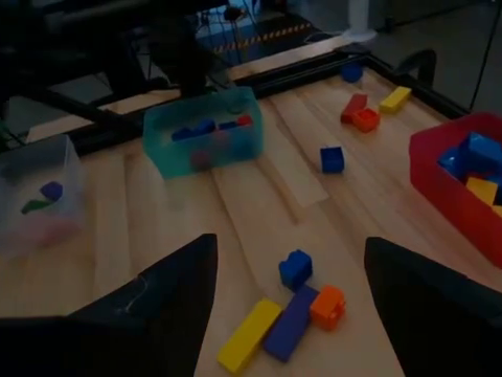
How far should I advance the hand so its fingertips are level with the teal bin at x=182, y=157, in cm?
41 cm or so.
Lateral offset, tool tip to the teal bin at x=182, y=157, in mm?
Best guess: 135 mm left.
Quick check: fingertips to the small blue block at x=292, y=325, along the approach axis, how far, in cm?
Roughly 16 cm ahead of the tips.
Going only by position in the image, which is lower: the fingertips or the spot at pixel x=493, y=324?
In the image, the spot at pixel x=493, y=324 appears lower than the fingertips.
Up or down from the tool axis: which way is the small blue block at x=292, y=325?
It's down.
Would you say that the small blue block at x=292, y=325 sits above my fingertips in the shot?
No.
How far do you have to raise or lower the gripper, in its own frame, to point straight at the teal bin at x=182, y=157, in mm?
The up/down offset of the teal bin at x=182, y=157 from the tool axis, in the end effector's frame, is 80 mm down.
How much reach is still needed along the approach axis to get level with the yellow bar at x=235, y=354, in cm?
The yellow bar at x=235, y=354: 14 cm.
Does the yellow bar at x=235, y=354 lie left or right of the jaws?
Left, as far as I can tell.
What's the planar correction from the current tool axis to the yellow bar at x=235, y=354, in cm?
The gripper should go 4 cm left and 20 cm down.
